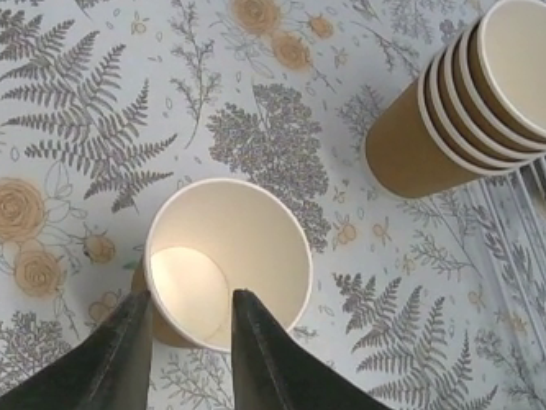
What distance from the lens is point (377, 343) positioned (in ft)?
1.453

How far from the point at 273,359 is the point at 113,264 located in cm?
29.8

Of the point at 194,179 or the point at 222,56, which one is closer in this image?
the point at 194,179

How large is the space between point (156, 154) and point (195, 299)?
10.1cm

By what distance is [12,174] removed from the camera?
1.223ft

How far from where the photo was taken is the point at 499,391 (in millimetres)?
473

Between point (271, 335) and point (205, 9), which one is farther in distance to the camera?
point (205, 9)

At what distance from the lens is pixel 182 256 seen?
1.245 ft

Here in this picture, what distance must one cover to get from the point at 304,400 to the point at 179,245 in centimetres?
29.6

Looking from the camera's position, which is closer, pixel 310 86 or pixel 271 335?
pixel 271 335

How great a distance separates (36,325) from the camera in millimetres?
352

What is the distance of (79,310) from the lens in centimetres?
36.5

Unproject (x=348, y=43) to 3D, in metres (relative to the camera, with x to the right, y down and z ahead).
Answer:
(0.057, -0.126, 0.517)

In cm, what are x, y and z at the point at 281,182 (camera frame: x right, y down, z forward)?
(0.5, -1.5, 45.0)

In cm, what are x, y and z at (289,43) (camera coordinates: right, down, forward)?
(1.1, -12.1, 49.3)

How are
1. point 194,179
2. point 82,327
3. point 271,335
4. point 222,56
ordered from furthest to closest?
point 222,56 > point 194,179 > point 82,327 > point 271,335

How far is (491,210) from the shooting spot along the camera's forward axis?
51.6 centimetres

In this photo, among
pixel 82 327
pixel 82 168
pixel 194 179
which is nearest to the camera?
pixel 82 327

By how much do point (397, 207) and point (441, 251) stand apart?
4.7cm

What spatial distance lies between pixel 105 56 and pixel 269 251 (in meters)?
0.181

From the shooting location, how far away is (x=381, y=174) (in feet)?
1.523

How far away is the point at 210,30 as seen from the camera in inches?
18.35
